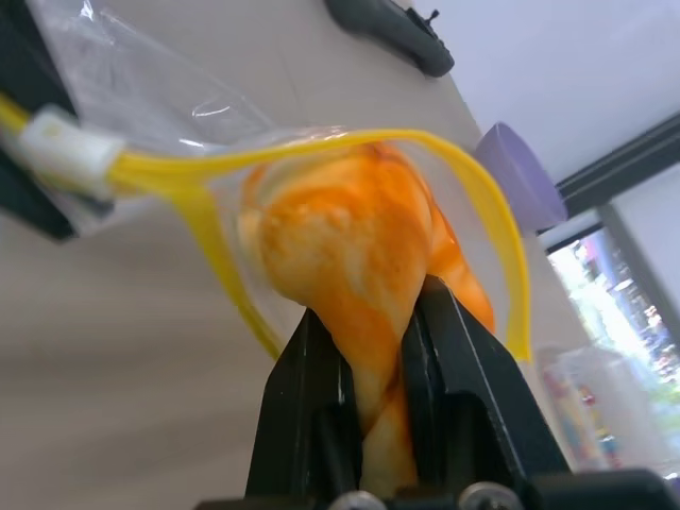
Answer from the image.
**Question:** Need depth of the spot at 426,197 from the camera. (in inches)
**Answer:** Approximately 3.0 inches

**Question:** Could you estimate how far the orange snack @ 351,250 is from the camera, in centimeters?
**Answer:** Approximately 6.1 centimeters

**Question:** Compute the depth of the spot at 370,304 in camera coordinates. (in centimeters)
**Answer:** Approximately 6.2 centimeters

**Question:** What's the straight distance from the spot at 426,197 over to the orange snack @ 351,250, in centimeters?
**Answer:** Approximately 2.2 centimeters

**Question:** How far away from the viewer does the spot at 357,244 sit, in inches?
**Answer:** Approximately 2.4 inches

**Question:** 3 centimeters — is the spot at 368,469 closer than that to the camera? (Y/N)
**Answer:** N

